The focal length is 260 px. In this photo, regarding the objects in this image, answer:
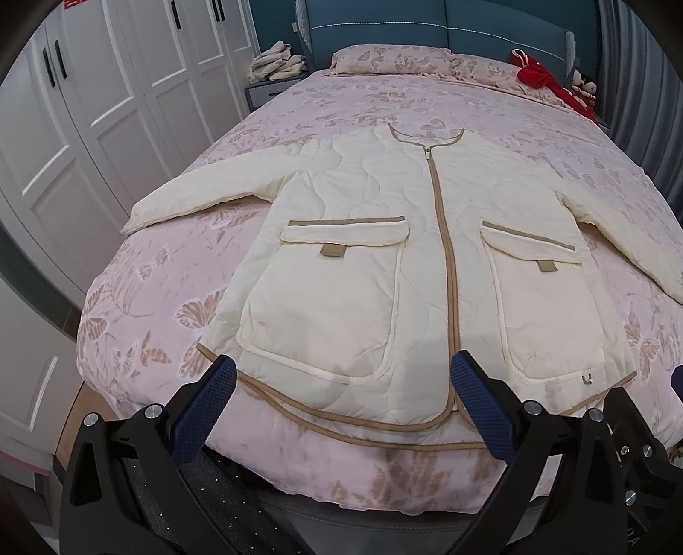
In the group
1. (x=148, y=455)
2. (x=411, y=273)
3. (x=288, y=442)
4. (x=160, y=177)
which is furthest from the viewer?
(x=160, y=177)

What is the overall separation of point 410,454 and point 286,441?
116mm

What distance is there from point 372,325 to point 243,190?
31.7 cm

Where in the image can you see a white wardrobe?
(106, 94)

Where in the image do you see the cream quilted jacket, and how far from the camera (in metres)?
(384,239), 0.317 metres

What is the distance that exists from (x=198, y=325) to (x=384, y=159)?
0.409m

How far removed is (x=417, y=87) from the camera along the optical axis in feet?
2.848

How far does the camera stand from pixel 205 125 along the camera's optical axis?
4.095ft

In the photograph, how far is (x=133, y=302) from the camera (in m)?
0.321

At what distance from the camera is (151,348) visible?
0.882ft

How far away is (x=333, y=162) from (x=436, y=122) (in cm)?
38.6

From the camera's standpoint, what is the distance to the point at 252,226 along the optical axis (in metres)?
0.399

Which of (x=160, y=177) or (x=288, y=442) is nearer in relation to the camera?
(x=288, y=442)

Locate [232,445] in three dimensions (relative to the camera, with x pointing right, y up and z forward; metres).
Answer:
(-0.110, -0.169, 0.209)

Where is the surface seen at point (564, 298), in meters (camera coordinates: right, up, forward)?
(0.265, -0.025, 0.229)

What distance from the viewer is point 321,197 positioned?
387 millimetres

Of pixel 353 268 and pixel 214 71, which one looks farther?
pixel 214 71

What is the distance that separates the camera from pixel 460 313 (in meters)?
0.248

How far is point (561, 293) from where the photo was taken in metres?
0.233
